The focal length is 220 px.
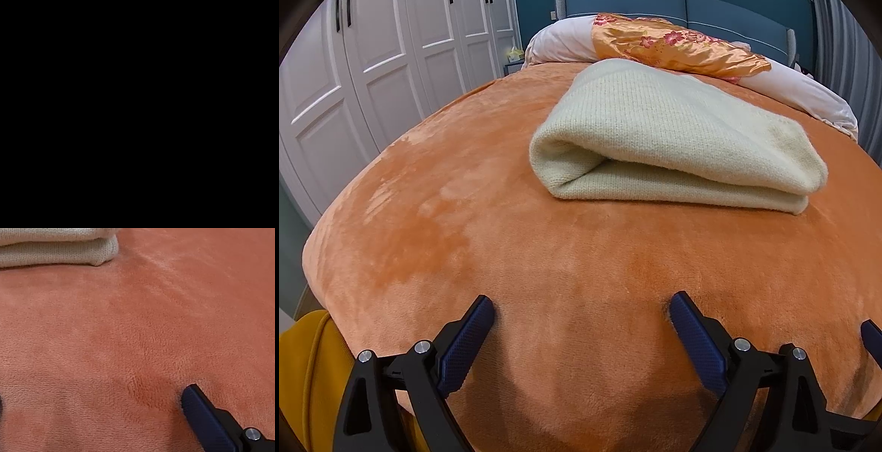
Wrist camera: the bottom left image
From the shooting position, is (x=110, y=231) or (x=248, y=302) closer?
(x=110, y=231)

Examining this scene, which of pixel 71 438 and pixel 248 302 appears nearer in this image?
pixel 71 438

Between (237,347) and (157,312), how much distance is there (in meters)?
0.06

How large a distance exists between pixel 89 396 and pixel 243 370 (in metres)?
0.10

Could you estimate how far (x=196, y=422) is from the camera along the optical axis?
98 millimetres

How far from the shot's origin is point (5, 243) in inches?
5.19

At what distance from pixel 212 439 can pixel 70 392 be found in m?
0.07

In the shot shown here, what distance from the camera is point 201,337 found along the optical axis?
14.6cm

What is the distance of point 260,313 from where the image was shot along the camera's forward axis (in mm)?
180

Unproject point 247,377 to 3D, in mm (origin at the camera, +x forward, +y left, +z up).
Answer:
(133, -74, -25)

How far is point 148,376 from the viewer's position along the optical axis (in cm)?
11.9

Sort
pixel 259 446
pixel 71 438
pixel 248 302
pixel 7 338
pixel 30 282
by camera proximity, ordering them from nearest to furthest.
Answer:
pixel 259 446 → pixel 71 438 → pixel 7 338 → pixel 30 282 → pixel 248 302

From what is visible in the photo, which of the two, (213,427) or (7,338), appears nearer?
(213,427)

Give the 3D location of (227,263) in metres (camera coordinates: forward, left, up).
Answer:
(0.228, -0.107, 0.083)

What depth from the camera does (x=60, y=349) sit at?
11.7cm

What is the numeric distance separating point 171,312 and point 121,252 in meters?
0.08

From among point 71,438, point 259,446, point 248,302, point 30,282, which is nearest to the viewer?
point 259,446

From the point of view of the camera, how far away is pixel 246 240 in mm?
306

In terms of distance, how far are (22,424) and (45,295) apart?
0.09 meters

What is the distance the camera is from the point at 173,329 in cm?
14.4

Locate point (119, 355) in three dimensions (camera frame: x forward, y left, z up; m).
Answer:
(0.123, 0.010, -0.009)

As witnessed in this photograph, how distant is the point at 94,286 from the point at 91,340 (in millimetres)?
48

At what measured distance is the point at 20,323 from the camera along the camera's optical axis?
0.12 m
